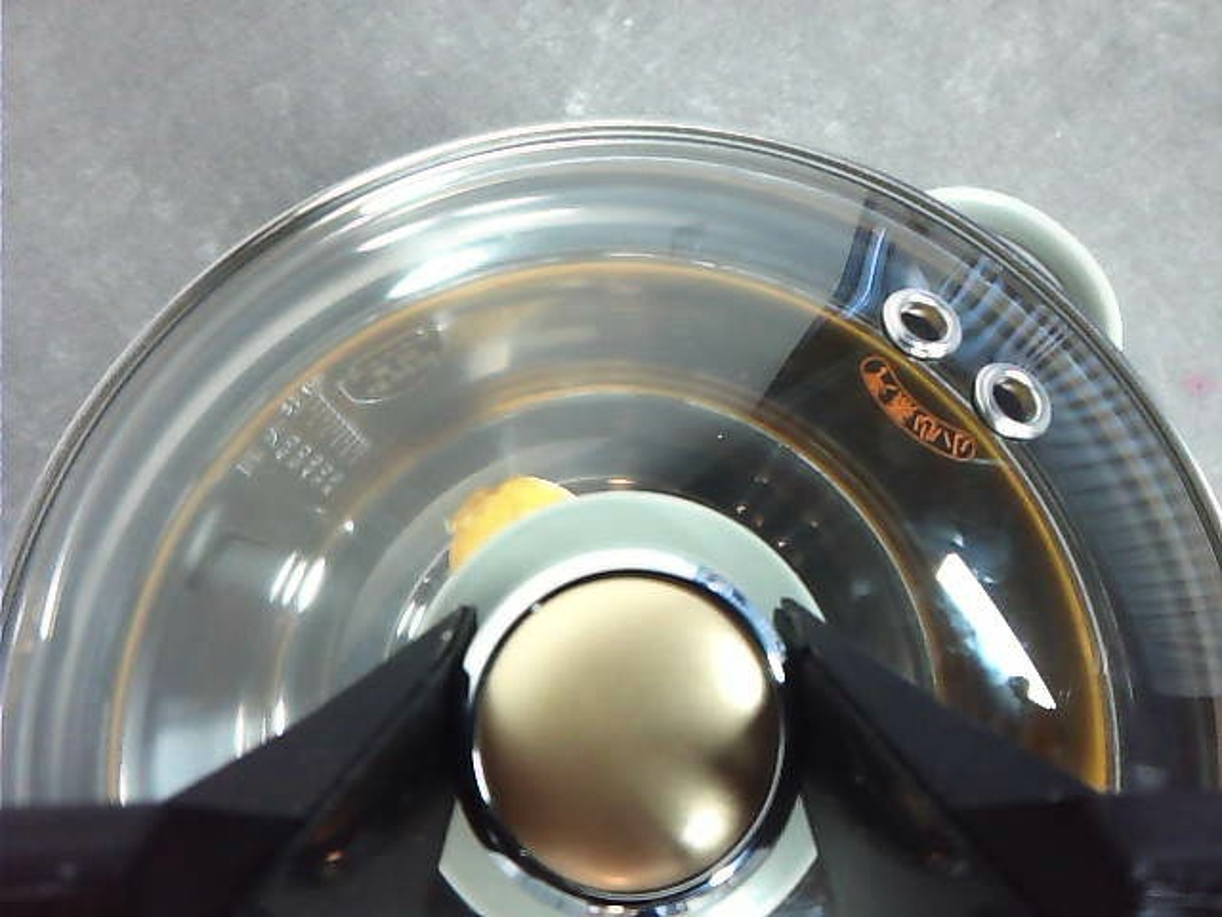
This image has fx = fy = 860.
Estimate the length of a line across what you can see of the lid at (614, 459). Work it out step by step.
Physical size ≈ 19.6 cm
Opposite edges: (53, 467), (1180, 452)
Size in the image = √((1180 − 53)² + (467 − 452)²) = 1127 px
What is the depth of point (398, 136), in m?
0.354
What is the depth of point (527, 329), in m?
0.175
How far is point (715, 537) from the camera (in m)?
0.124
